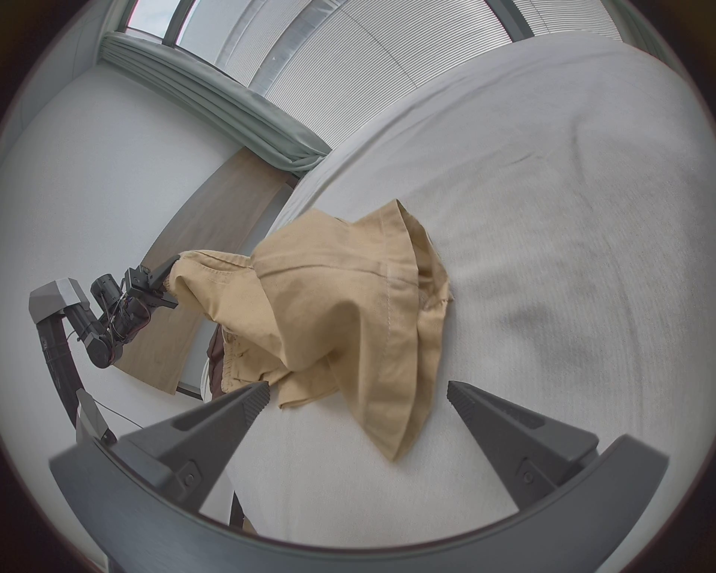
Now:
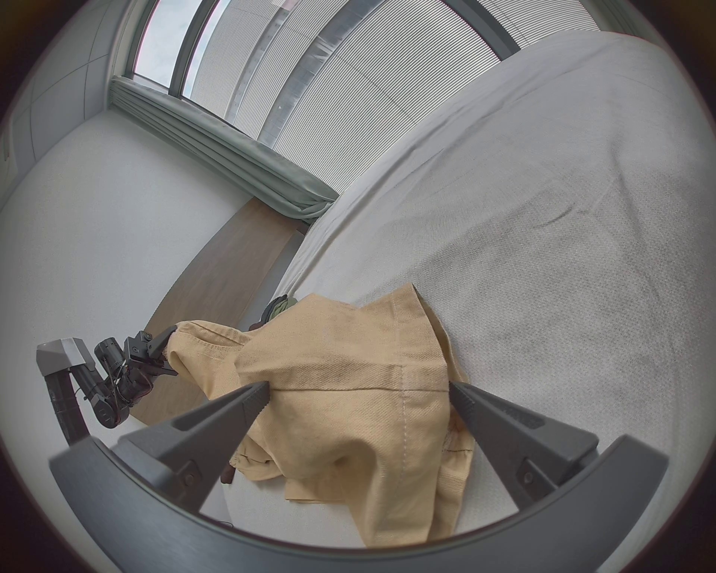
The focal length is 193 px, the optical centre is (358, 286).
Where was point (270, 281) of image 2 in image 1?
[258, 231]
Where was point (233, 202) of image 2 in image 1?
[223, 151]
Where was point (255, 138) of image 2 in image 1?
[247, 87]
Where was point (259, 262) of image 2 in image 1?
[247, 212]
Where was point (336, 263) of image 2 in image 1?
[330, 205]
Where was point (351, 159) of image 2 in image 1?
[348, 115]
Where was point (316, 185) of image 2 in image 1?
[310, 137]
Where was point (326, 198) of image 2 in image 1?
[319, 152]
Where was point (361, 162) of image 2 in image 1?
[358, 118]
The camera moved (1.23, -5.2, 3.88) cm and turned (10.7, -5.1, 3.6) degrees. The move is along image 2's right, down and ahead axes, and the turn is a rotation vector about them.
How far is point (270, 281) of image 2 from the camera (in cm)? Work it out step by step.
Same point in image 1: (258, 231)
Lens distortion: too large to triangulate
Estimated depth ≈ 106.2 cm
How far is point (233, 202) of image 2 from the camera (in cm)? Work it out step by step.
Same point in image 1: (223, 151)
Lens distortion: too large to triangulate
Estimated depth ≈ 111.4 cm
